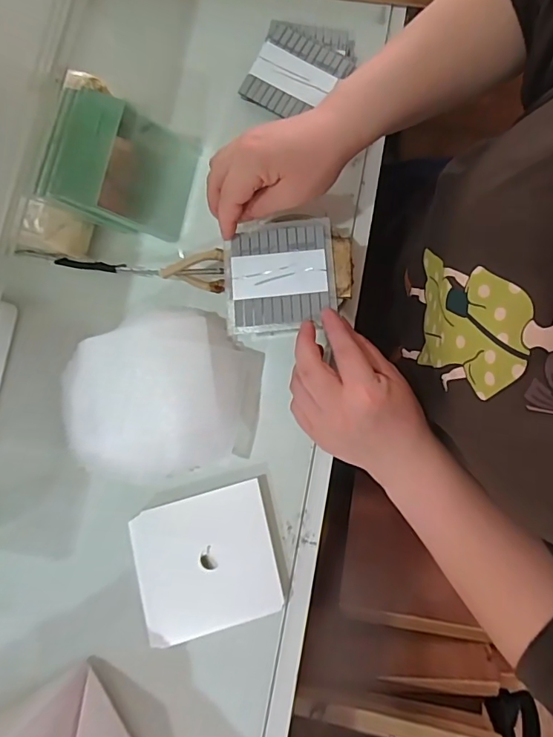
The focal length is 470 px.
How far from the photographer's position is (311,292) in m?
0.379

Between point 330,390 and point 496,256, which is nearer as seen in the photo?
point 496,256

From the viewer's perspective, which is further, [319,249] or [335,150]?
[319,249]

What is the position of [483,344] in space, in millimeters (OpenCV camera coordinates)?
(134, -19, 280)

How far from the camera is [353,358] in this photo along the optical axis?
1.139 feet

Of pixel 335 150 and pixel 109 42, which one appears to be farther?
pixel 109 42

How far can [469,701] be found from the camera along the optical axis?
2.184 feet

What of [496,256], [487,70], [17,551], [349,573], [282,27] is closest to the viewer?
[496,256]

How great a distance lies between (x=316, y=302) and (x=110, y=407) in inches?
7.04

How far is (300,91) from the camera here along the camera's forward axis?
402 millimetres

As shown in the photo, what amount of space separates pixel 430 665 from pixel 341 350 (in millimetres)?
547

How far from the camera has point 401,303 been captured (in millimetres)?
458

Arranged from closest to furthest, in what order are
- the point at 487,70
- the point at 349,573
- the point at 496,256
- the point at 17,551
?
the point at 496,256 < the point at 487,70 < the point at 17,551 < the point at 349,573

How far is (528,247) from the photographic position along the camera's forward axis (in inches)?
9.73

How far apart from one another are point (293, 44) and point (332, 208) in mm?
165

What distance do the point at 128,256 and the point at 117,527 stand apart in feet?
0.771

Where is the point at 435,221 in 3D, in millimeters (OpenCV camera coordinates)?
(139, -131, 367)

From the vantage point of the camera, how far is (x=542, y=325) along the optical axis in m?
0.246

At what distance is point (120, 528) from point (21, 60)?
1.268 ft

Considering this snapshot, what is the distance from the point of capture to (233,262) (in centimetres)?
39.2

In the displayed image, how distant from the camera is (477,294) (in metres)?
0.285

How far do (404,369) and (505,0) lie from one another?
1.003 ft

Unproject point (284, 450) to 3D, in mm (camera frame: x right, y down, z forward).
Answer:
(16, 60, 436)
